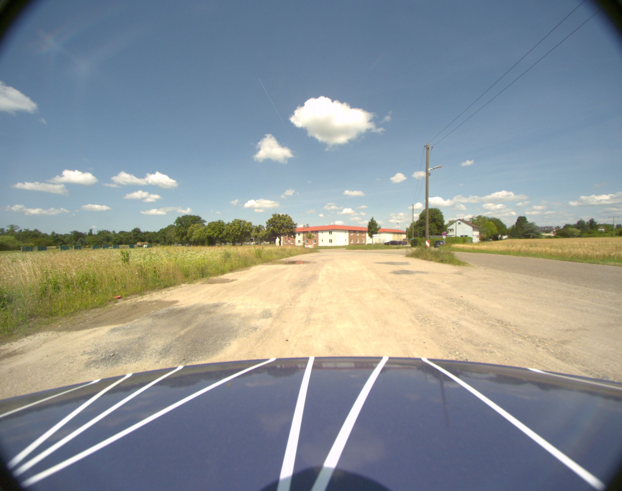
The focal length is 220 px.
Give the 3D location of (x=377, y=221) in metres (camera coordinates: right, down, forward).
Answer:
(13.61, -5.44, 45.61)

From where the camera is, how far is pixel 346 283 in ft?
27.4

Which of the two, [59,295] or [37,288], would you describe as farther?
[59,295]

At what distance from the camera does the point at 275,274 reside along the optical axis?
442 inches

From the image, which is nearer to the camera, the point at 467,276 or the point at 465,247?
the point at 467,276

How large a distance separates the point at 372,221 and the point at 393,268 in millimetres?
34353

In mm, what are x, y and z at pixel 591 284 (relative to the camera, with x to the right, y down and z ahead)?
(8490, 1125, 6644)

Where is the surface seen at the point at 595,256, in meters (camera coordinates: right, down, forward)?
(15.29, 0.47, 11.77)

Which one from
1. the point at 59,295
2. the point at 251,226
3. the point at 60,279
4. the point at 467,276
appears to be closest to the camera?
the point at 59,295

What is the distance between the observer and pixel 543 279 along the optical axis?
7745mm

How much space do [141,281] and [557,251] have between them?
2281cm

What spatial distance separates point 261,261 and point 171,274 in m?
8.43

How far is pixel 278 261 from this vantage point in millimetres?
19726

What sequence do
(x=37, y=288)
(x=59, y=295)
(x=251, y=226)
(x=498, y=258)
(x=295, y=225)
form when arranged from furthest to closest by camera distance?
(x=251, y=226), (x=295, y=225), (x=498, y=258), (x=59, y=295), (x=37, y=288)

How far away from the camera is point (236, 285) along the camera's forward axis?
8.64m

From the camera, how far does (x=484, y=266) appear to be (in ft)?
37.4

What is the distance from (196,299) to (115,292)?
7.72 feet

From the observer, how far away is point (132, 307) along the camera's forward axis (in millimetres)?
5870

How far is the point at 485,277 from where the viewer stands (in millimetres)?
8676

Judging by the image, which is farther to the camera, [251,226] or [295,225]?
[251,226]

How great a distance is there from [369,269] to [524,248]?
48.4 ft

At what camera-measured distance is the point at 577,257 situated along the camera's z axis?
1279cm

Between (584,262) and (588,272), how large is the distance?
410cm
